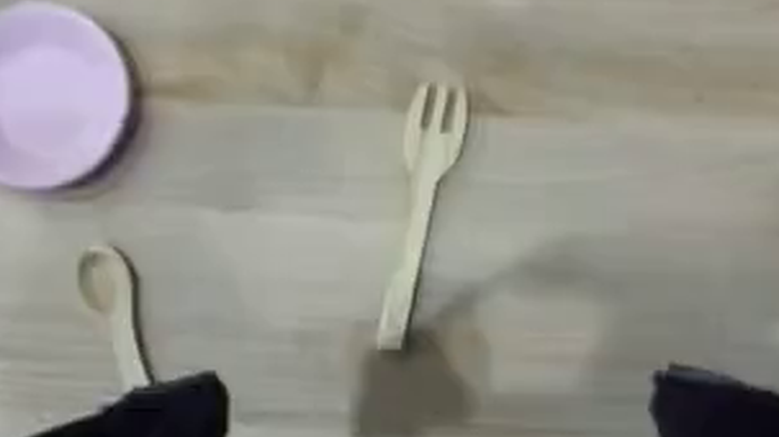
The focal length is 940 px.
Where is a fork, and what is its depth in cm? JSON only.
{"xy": [435, 124], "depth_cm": 39.5}
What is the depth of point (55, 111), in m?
0.400
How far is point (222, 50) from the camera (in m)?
0.403
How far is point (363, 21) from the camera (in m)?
0.400
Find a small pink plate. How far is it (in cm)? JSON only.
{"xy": [37, 91], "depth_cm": 40.1}
